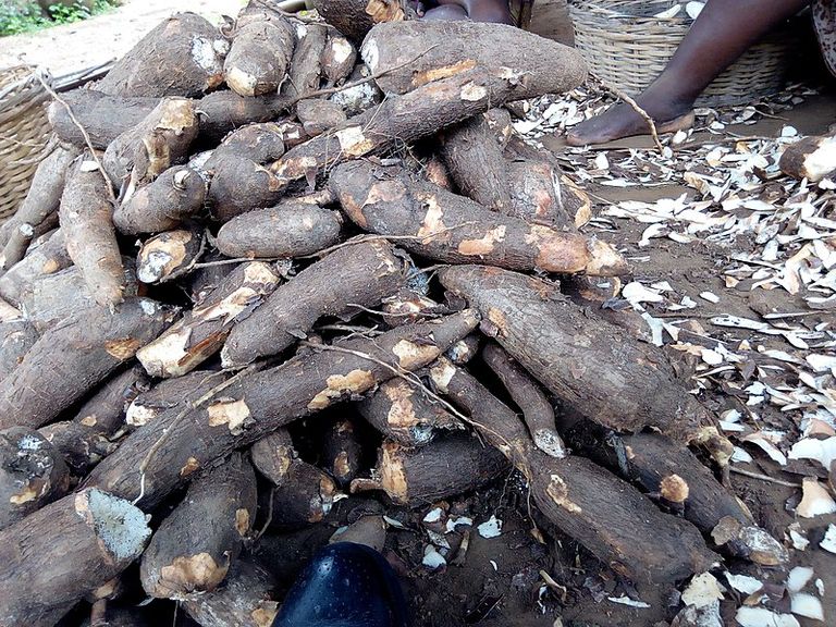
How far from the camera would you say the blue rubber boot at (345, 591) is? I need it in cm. About 72.8 centimeters
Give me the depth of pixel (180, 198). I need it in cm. About 81.5 centimeters
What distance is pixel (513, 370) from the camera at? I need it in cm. About 80.7 centimeters
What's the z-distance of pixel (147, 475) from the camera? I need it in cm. About 73.1 centimeters
